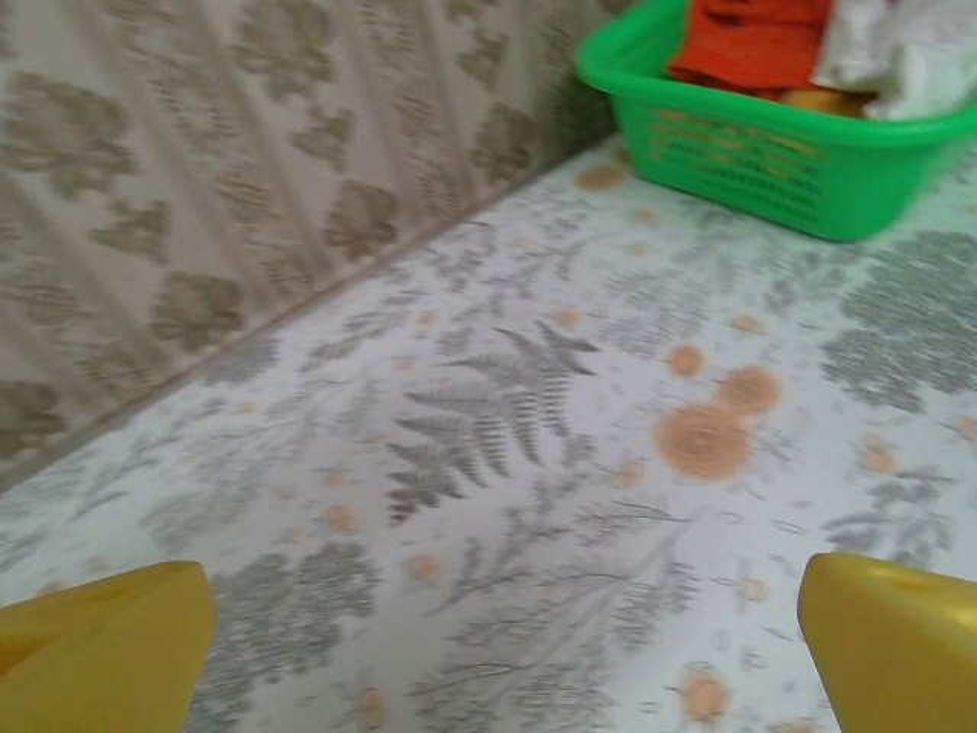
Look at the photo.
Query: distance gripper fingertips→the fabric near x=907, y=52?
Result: 14.3 inches
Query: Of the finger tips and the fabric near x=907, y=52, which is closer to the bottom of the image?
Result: the finger tips
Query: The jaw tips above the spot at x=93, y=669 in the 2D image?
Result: yes
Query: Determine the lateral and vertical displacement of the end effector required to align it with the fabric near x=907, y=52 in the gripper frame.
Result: right: 8.4 inches, then up: 3.4 inches
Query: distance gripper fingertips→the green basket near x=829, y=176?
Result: 13.2 inches
